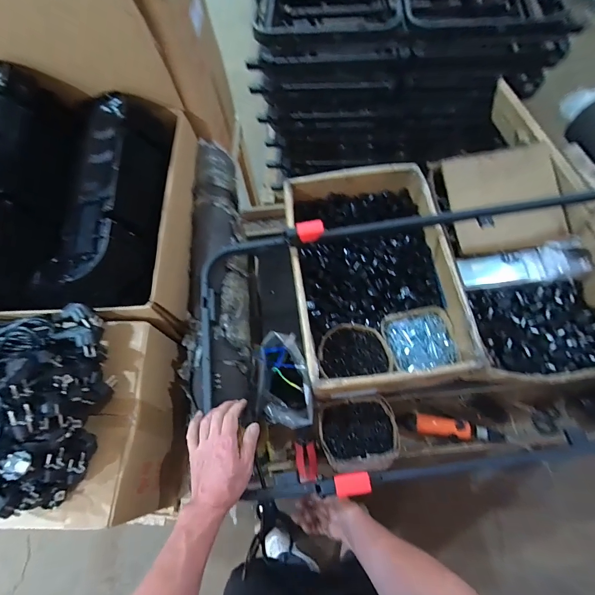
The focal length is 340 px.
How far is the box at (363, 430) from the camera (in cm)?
74.9
